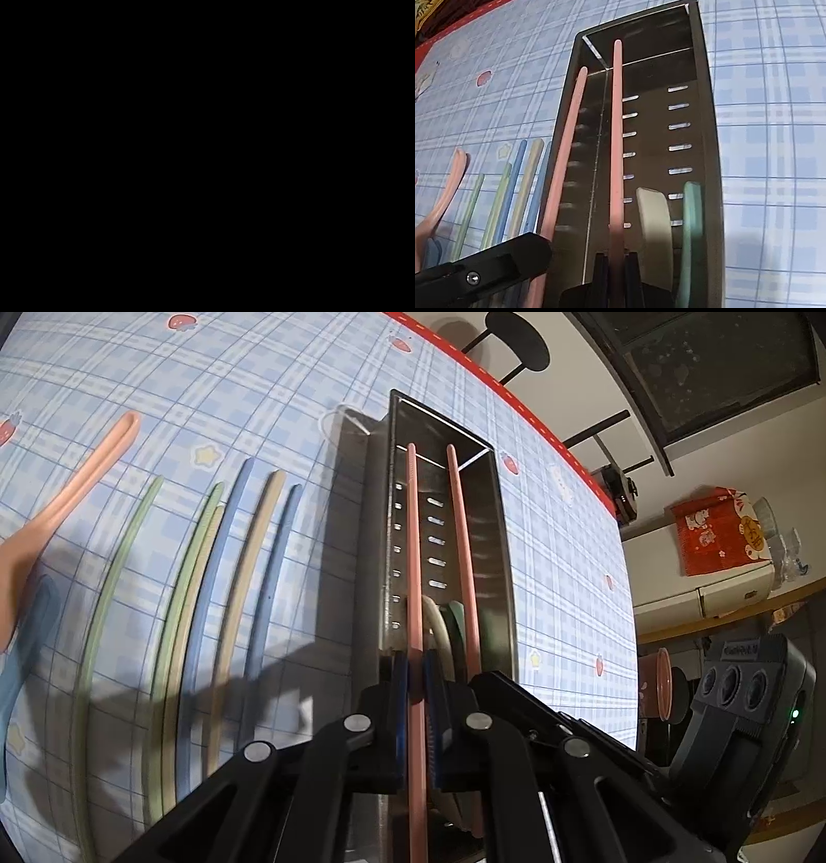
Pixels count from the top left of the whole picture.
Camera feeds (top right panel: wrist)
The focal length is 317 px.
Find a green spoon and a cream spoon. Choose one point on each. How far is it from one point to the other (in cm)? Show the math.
Green spoon: at (691, 229), depth ≈ 14.7 cm
Cream spoon: at (655, 224), depth ≈ 16.0 cm
Difference across the image ≈ 1.6 cm
Depth difference = 16.0 - 14.7 = 1.3 cm
Straight-line distance = √(difference across the image² + depth difference²) = √(1.6² + 1.3²) = 2.1 cm
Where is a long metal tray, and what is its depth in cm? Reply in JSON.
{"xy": [712, 126], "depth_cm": 14.1}
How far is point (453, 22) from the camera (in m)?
0.69
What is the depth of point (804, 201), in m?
0.14
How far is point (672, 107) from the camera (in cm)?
20.6
